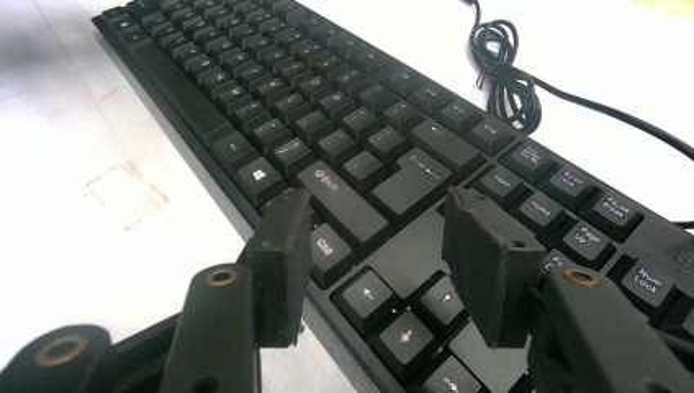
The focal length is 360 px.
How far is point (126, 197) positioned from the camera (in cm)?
17.7

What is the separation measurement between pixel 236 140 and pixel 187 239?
2.06 inches

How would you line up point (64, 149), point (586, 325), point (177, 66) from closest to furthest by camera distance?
point (586, 325)
point (64, 149)
point (177, 66)

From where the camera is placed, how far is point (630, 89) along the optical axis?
0.755 ft

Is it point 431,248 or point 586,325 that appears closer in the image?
point 586,325

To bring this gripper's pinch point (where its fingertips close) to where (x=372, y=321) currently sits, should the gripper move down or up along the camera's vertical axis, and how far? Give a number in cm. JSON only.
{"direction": "down", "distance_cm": 3.4}

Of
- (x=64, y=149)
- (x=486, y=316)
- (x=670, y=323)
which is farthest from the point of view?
(x=64, y=149)

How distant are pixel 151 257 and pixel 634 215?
201mm

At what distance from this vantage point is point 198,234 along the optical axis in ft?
0.53

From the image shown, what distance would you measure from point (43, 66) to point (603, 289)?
0.34 metres

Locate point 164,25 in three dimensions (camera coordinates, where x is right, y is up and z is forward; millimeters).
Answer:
(-126, 119, 245)

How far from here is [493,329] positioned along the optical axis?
0.07 meters

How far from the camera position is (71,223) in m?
0.17

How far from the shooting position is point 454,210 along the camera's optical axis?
93mm

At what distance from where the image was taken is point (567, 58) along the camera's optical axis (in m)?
0.25

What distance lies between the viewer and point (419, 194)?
148mm

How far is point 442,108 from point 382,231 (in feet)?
0.27

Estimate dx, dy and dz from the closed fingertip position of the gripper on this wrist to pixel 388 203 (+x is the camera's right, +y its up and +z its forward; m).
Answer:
(0.009, 0.005, 0.033)

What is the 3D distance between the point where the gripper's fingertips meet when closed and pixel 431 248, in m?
0.04

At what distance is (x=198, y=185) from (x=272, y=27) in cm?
12.4

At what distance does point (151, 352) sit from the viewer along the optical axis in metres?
0.06

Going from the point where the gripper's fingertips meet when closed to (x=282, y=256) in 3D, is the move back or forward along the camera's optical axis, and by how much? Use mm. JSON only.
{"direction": "back", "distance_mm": 40}

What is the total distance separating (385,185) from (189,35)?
0.606ft

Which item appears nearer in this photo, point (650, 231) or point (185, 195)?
point (650, 231)

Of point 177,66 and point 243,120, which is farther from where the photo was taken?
point 177,66

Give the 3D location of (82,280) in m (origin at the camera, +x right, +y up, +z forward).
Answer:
(-0.112, -0.036, 0.150)

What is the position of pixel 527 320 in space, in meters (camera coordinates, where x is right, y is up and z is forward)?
(0.037, -0.025, 0.072)
